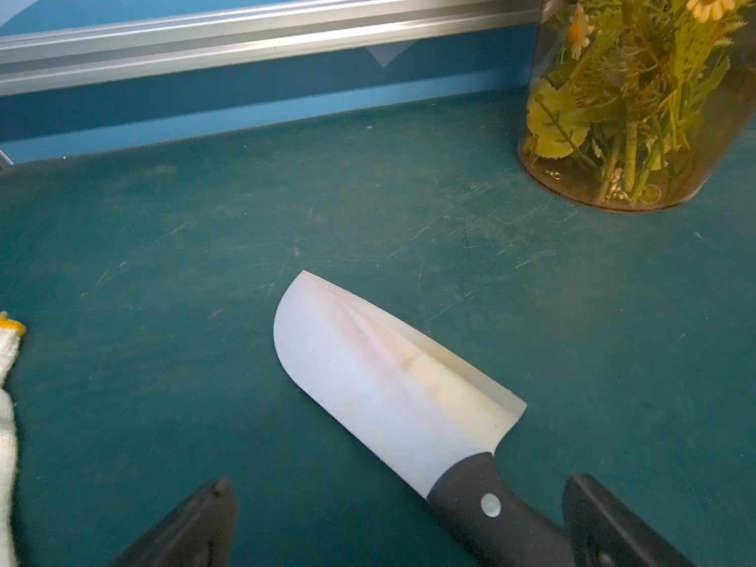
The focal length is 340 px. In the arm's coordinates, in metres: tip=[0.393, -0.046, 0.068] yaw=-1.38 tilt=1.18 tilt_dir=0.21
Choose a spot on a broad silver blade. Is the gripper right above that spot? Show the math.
Broad silver blade: pixel (425, 409)
Spot straight below the gripper: (407, 516)
Offset right in the picture ≈ 0.008 m
Offset up in the picture ≈ 0.036 m
Picture right, in the arm's axes = (cos(yaw), sin(yaw)) = (cos(-1.38), sin(-1.38)) = (0.190, -0.982)
Picture up, in the arm's axes = (-sin(yaw), cos(yaw)) = (0.982, 0.190)
Move = offset right × picture right + offset up × picture up = 0.008 × (0.190, -0.982) + 0.036 × (0.982, 0.190) = (0.037, -0.001) m
Goal = tip + move = (0.393, -0.046) + (0.037, -0.001) = (0.430, -0.047) m
Distance to move = √(0.037² + (-0.001)²) = 0.037 m
Lined up (within 0.02 m)? 0.037 ≥ 0.02, so no
